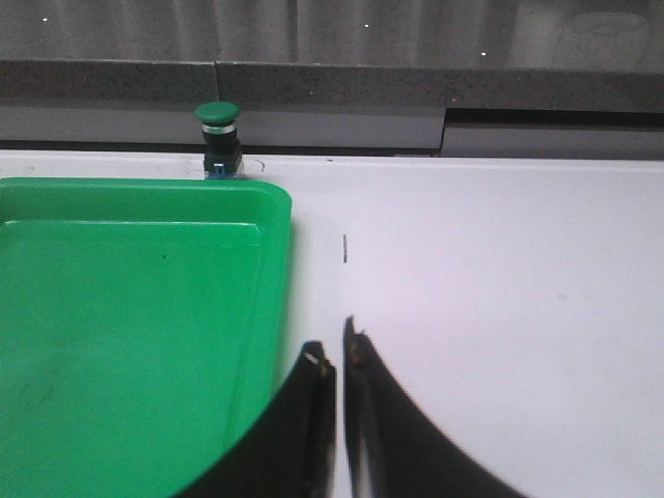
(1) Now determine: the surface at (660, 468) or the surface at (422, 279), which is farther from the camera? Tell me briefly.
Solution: That's the surface at (422, 279).
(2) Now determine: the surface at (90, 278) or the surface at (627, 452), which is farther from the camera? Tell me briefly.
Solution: That's the surface at (90, 278).
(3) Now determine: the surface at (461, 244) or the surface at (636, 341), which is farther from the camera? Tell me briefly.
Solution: That's the surface at (461, 244).
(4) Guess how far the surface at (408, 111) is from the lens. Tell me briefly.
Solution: It's roughly 0.515 m from the lens.
